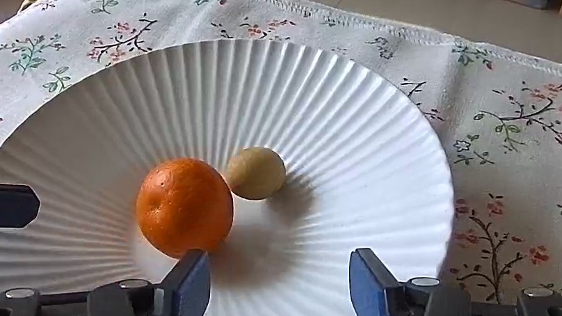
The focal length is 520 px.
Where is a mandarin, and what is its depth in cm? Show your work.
Position in the image: (184, 202)
Endpoints: (135, 217), (231, 197)
Size in pixels = √((231 − 135)² + (217 − 197)²) = 98 px
Real size ≈ 4.0 cm
Depth = focal length × real size / size in pixels = 520 × 4.0 / 98 = 21.2 cm
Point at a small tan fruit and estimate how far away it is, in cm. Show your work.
Position in the image: (254, 173)
Endpoints: (244, 150), (267, 197)
Size in pixels = √((267 − 244)² + (197 − 150)²) = 52 px
Real size ≈ 2.3 cm
Depth = focal length × real size / size in pixels = 520 × 2.3 / 52 = 23.0 cm
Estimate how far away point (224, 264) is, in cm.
21.6
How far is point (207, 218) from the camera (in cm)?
20.2
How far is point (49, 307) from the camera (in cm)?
8.5
